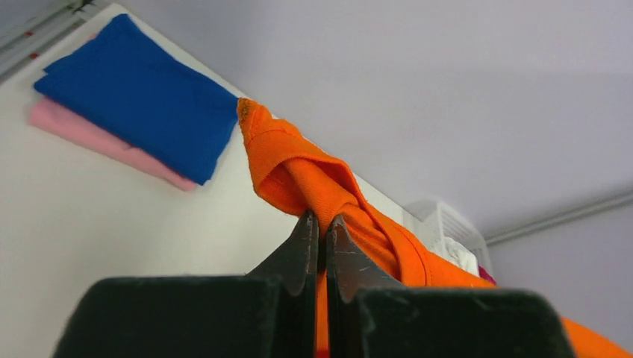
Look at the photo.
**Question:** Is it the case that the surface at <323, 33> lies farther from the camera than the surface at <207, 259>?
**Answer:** yes

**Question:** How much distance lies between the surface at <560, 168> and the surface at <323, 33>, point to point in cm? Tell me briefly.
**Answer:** Around 66.5 cm, point to point.

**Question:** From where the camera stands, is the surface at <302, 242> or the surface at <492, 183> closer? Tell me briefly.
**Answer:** The surface at <302, 242> is nearer.

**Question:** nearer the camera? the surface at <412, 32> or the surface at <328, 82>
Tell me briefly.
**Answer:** The nearer one is the surface at <412, 32>.

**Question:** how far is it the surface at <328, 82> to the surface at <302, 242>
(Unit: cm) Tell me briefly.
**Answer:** About 62.9 cm, straight-line.

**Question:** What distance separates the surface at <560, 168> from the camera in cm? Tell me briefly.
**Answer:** The surface at <560, 168> sits about 79.1 cm away.

